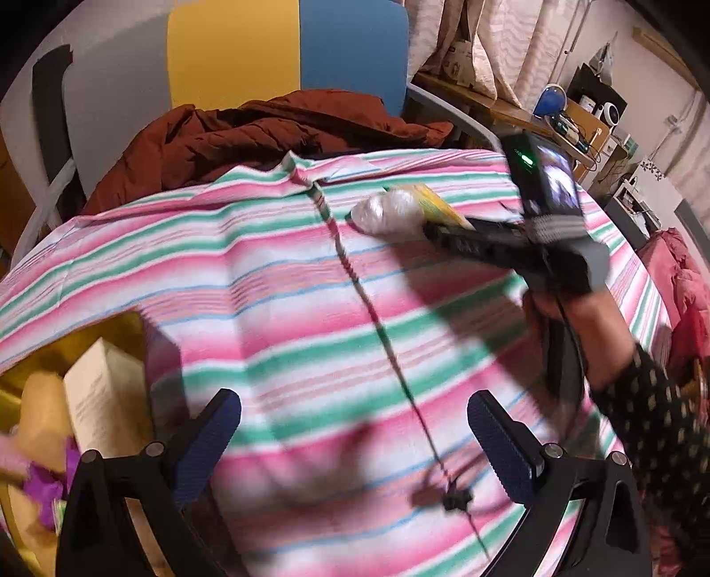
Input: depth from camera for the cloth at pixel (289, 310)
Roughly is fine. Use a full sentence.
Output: The distance between the lens and the cloth at pixel (289, 310) is 0.20 m.
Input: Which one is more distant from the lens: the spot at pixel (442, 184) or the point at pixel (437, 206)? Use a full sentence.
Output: Seen from the camera, of the spot at pixel (442, 184) and the point at pixel (437, 206) the further one is the spot at pixel (442, 184).
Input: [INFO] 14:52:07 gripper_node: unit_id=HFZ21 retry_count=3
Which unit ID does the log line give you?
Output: HFZ21
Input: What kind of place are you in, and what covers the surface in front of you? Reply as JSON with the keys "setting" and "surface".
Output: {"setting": "indoor room", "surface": "striped cloth"}
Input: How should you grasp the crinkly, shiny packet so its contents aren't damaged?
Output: Gently, with a light squeeze
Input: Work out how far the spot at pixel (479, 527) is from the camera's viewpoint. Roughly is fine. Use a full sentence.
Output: From where the picture was taken, the spot at pixel (479, 527) is about 0.13 m away.
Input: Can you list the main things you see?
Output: Striped cloth, box of items, yellow and clear packet, dark cord, handheld black device, chair, reddish-brown garment
